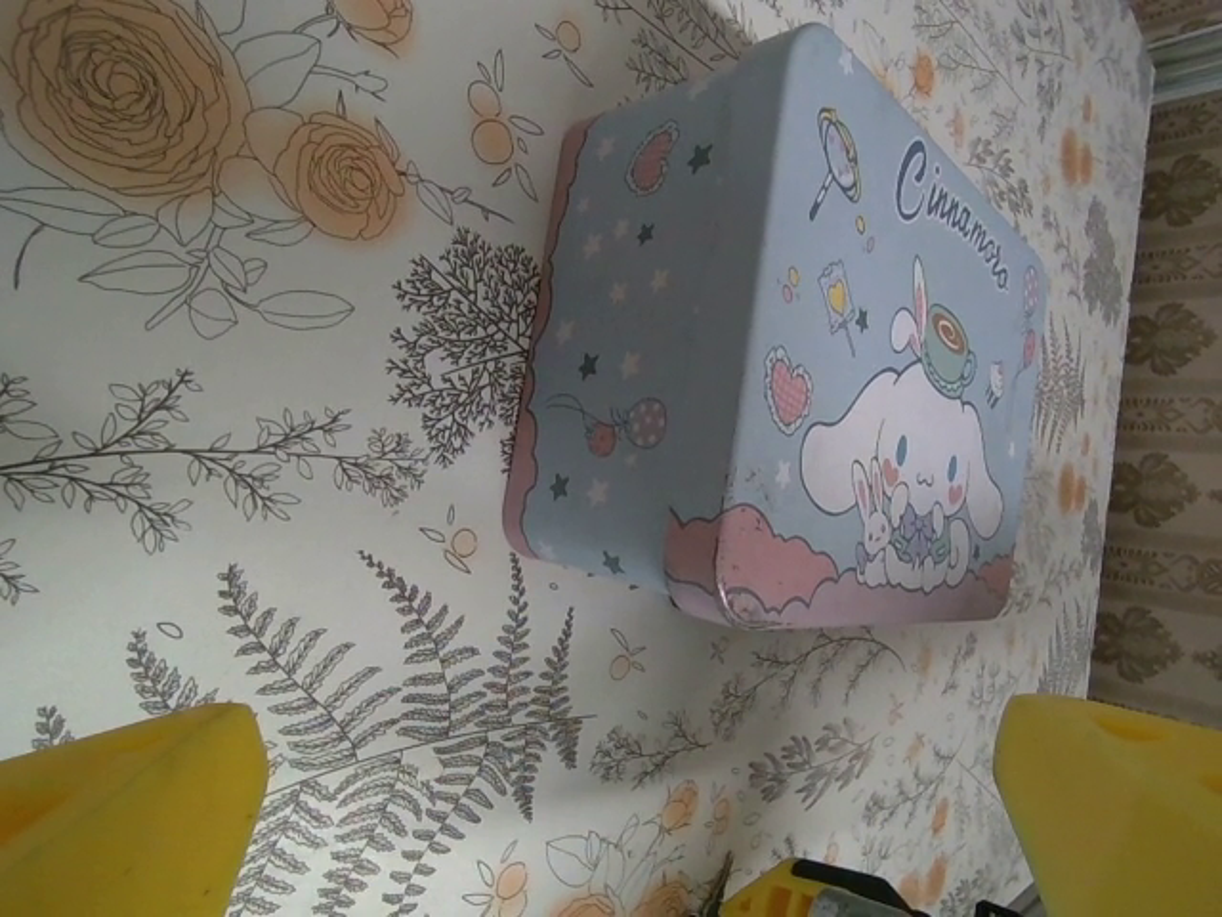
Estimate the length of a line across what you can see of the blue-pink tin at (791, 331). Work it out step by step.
Actual size ≈ 12.6 cm
Opposite edges: (743, 625), (839, 39)
Size in pixels = √((839 − 743)² + (625 − 39)²) = 594 px
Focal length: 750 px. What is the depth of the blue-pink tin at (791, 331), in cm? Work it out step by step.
Distance from the camera = focal length × actual size ÷ size in pixels = 750 × 12.6 ÷ 594 = 15.9 cm
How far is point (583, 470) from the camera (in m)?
0.177
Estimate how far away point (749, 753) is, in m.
0.288
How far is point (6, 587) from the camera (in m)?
0.126
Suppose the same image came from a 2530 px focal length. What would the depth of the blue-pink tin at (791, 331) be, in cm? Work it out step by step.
Distance from the camera = focal length × actual size ÷ size in pixels = 2530 × 12.6 ÷ 594 = 53.7 cm
